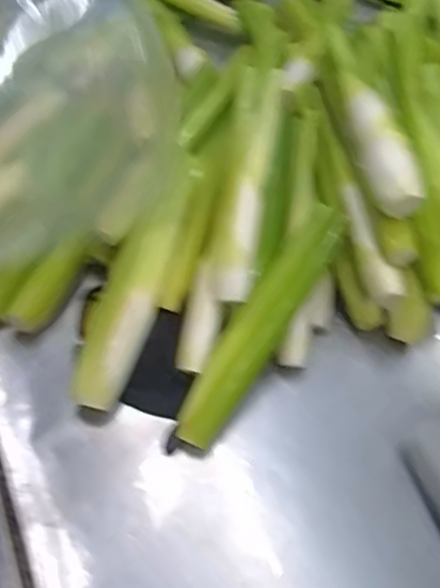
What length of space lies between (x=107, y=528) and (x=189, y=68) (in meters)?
0.488

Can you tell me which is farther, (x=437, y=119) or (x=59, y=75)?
(x=59, y=75)

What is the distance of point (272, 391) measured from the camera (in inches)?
23.17

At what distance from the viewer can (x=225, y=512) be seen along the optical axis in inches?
20.70

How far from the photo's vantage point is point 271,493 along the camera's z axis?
0.535 meters

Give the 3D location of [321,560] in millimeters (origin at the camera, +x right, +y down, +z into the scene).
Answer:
(86, 224, 505)

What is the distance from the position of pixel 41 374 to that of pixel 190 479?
0.572 feet

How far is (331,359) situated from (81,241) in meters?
0.277

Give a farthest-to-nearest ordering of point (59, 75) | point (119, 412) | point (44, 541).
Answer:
point (59, 75)
point (119, 412)
point (44, 541)

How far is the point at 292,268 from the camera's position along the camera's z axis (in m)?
0.559

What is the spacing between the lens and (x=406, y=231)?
1.747ft

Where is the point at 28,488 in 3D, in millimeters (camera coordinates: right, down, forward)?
(-165, 167, 531)

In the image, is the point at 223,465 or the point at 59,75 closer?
the point at 223,465

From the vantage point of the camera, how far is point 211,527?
1.708 feet

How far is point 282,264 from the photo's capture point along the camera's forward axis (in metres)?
0.561

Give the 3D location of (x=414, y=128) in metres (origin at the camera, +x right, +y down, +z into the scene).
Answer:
(0.182, -0.154, 0.551)

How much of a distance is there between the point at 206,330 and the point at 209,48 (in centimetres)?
45.6

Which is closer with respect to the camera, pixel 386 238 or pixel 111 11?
pixel 386 238

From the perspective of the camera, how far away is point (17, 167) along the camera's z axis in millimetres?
706

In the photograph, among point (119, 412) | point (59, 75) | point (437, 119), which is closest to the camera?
point (119, 412)

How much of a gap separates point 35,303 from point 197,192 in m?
0.194

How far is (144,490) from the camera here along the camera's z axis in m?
0.540

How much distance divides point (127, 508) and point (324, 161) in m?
0.369
